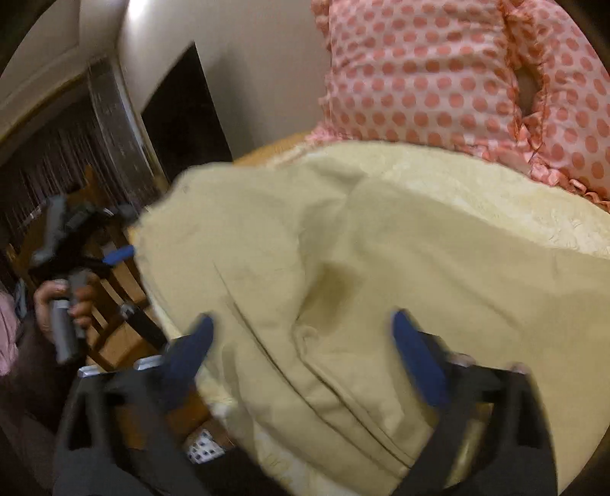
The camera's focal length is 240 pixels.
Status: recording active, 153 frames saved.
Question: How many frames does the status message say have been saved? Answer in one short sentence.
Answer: The status message says 153 frames have been saved.

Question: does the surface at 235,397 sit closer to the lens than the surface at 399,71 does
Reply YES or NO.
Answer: YES

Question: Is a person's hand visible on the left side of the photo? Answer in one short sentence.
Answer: Yes, a person's hand is visible on the left side.

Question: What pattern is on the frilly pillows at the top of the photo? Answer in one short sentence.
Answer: The pillows have a polka dot pattern.

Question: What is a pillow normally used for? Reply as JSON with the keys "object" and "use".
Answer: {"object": "pillow", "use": "resting the head on while lying down"}

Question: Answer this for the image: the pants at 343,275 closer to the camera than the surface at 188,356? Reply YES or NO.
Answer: NO

